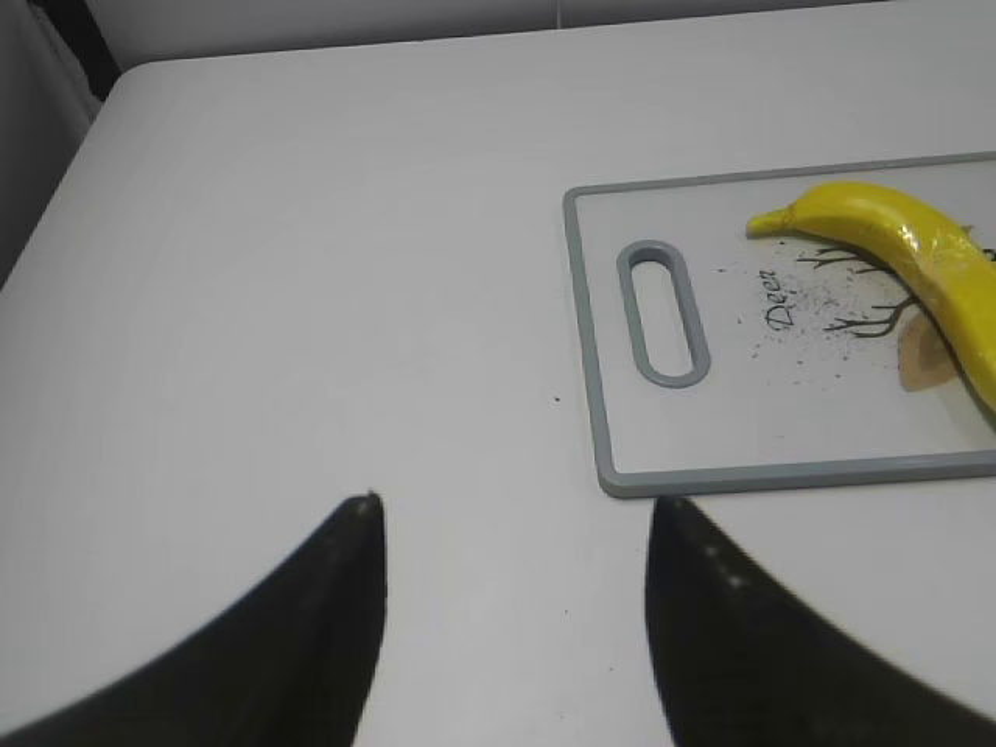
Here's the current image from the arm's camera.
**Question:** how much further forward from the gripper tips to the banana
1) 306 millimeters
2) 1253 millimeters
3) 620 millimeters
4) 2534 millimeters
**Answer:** 1

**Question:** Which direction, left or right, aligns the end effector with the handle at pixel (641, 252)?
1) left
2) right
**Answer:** 2

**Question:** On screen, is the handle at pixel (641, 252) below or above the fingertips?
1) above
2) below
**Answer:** 1

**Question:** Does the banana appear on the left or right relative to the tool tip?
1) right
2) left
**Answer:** 1

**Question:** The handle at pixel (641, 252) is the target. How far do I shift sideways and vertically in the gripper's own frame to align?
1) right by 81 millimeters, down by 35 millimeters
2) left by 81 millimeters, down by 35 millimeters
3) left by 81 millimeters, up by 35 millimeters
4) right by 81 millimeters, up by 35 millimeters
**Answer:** 1

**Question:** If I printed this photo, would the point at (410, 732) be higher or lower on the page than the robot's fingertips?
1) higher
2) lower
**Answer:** 2

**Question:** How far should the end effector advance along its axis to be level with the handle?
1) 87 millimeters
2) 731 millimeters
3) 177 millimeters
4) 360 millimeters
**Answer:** 4

